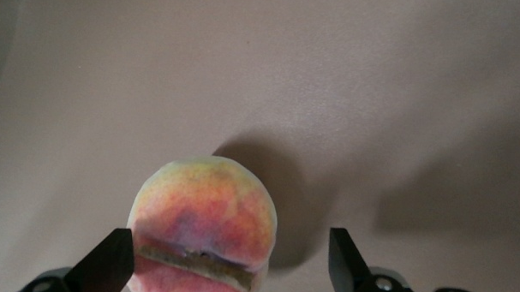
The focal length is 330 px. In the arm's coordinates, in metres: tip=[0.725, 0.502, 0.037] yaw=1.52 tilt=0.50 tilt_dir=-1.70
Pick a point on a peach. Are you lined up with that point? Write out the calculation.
Peach: pixel (201, 223)
Going straight down, the gripper lands at: (234, 234)
Error right in the picture ≈ 0.001 m
Error up in the picture ≈ 0.016 m
Picture right, in the arm's axes = (cos(yaw), sin(yaw)) = (cos(1.52), sin(1.52)) = (0.051, 0.999)
Picture up, in the arm's axes = (-sin(yaw), cos(yaw)) = (-0.999, 0.051)
Move = error right * picture right + error up * picture up = 0.001 * (0.051, 0.999) + 0.016 * (-0.999, 0.051) = (-0.016, 0.002) m
Goal = tip + move = (0.725, 0.502) + (-0.016, 0.002) = (0.709, 0.504) m
Length of the move = sqrt((-0.016)^2 + 0.002^2) = 0.016 m
Lined up (within 0.02 m)? 0.016 < 0.02, so yes
